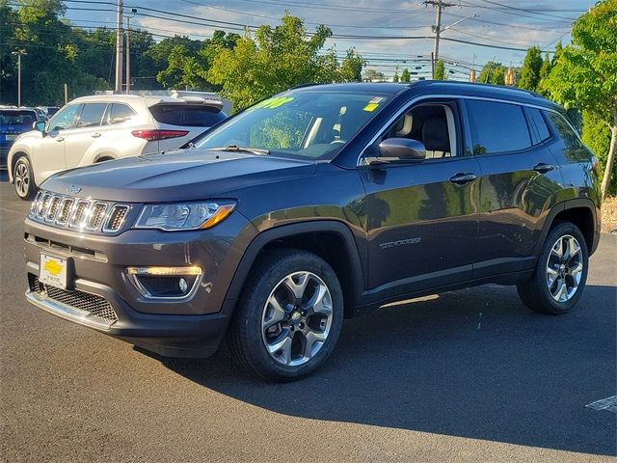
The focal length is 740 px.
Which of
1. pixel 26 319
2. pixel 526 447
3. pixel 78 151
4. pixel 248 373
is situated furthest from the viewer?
pixel 78 151

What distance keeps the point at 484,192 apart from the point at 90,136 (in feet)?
25.5

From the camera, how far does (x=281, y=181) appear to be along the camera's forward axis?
4.39 m

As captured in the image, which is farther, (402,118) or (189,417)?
(402,118)

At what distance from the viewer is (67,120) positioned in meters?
12.3

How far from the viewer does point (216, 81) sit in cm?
1565

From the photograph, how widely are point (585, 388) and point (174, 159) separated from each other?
9.86ft

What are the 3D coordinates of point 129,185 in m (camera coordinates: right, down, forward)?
(-1.00, -0.26, 4.16)

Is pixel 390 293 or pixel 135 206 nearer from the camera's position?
pixel 135 206

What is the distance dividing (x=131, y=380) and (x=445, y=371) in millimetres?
1993

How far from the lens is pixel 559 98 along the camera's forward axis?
41.9 feet

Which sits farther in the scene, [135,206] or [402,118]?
[402,118]

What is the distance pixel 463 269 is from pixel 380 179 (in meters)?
1.08

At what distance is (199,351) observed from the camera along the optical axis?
13.8ft

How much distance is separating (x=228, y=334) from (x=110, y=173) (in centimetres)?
121

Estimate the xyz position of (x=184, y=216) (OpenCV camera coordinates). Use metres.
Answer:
(-0.67, -0.08, 4.05)

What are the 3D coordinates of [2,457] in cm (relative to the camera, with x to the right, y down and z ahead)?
(-142, 105, 346)

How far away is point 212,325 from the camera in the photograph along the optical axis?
13.4ft

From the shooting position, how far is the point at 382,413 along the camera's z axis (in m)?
4.14

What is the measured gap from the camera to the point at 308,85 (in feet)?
20.1

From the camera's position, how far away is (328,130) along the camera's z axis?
202 inches

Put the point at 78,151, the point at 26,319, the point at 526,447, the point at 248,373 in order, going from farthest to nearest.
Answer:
the point at 78,151 → the point at 26,319 → the point at 248,373 → the point at 526,447

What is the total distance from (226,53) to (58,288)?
436 inches
